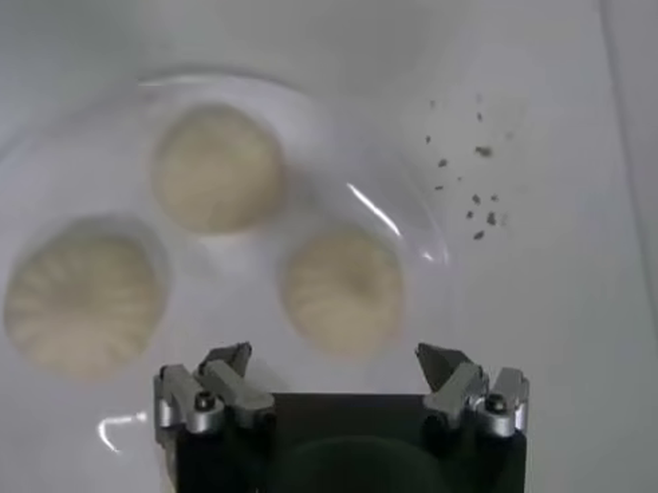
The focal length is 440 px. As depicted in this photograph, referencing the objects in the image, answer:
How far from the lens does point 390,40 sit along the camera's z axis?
13.06 inches

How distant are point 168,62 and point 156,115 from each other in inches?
1.77

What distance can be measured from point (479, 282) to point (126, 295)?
247 mm

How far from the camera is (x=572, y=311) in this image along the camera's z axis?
0.351m

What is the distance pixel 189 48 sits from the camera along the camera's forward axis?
29.4cm

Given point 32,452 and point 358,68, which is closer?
point 32,452

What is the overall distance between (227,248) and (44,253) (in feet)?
0.354

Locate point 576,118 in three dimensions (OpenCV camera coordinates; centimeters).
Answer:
(20.5, -10.6, 36.8)

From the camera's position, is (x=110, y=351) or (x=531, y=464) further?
(x=531, y=464)

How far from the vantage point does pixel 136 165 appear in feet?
0.895

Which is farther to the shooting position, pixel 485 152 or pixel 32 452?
pixel 485 152

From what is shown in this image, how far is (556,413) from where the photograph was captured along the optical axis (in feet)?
1.116

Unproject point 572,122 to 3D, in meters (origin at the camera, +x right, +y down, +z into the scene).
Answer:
(0.201, -0.102, 0.367)

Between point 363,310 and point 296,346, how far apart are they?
0.052 meters

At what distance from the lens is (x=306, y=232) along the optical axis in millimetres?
300

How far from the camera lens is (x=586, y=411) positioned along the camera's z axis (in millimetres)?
347

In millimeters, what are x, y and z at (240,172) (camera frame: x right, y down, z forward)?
(-59, -50, 291)

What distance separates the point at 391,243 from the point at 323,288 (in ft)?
0.189

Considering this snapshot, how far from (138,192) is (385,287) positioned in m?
0.175

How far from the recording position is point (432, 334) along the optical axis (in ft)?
1.029

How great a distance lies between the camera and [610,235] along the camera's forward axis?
366 millimetres
